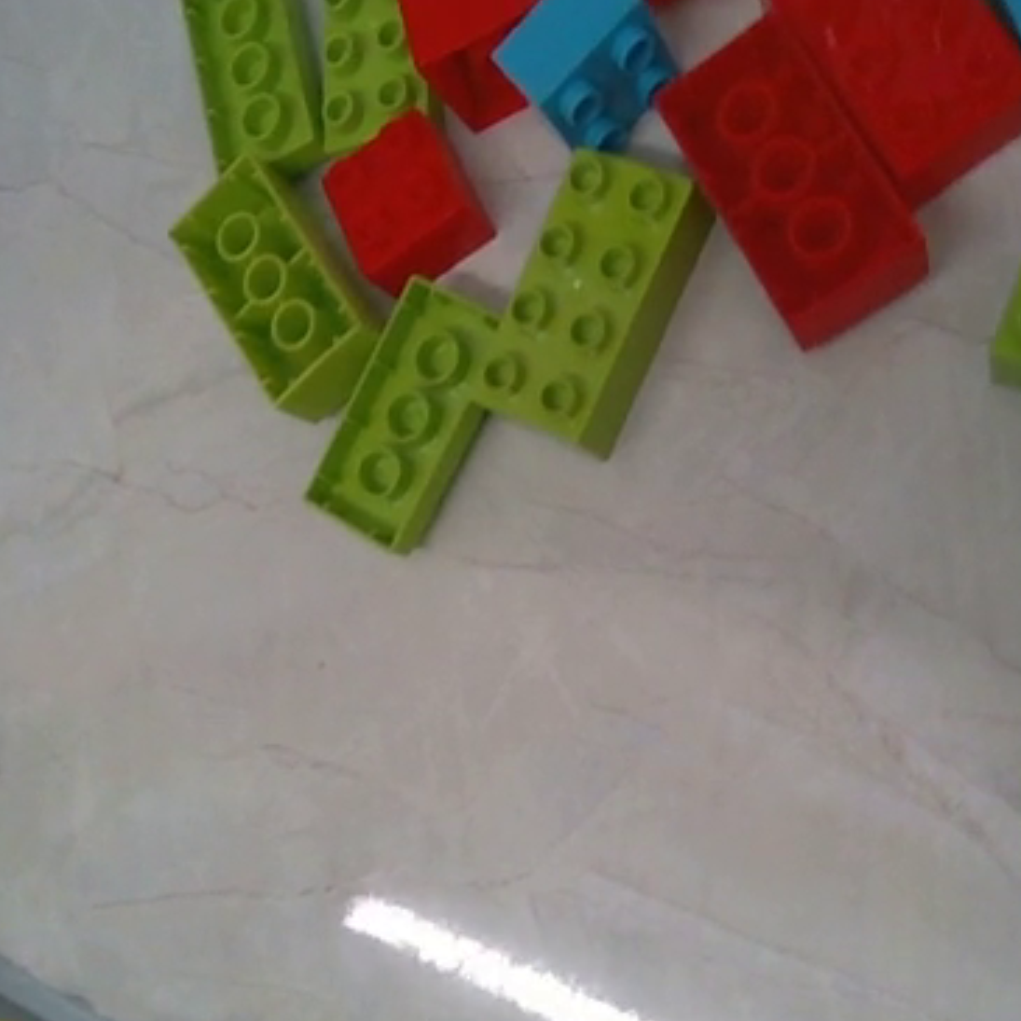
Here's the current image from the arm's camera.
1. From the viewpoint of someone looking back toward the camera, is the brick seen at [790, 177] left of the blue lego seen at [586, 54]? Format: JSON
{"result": "yes"}
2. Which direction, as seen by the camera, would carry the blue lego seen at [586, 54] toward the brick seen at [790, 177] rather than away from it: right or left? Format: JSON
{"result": "right"}
